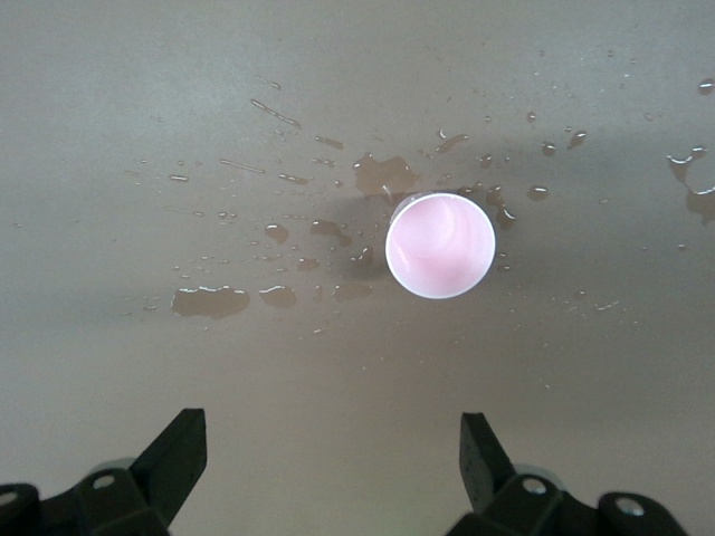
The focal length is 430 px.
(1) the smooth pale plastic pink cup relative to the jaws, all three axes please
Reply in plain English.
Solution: Approximately 8.0 cm to the right, 6.7 cm up and 22.3 cm forward.
